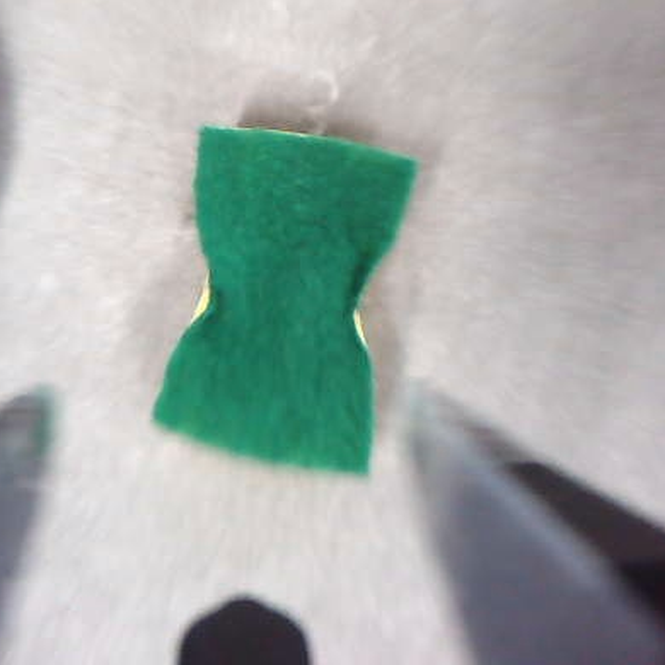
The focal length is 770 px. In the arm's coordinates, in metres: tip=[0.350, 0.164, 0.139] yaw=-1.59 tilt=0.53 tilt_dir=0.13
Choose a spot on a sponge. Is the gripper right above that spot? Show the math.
Sponge: at (227, 418)
Going straight down, the gripper lands at: (256, 390)
Error right in the picture ~ -0.008 m
Error up in the picture ~ -0.008 m
Picture right, in the arm's axes = (cos(yaw), sin(yaw)) = (cos(-1.59), sin(-1.59)) = (-0.019, -1.000)
Picture up, in the arm's axes = (-sin(yaw), cos(yaw)) = (1.000, -0.019)
Move = error right * picture right + error up * picture up = -0.008 * (-0.019, -1.000) + (-0.008) * (1.000, -0.019) = (-0.008, 0.008) m
New position = tip + move = (0.350, 0.164) + (-0.008, 0.008) = (0.342, 0.172) m
Length of the move = sqrt((-0.008)**2 + 0.008**2) = 0.011 m
Lined up (within 0.02 m)? 0.011 < 0.02, so yes
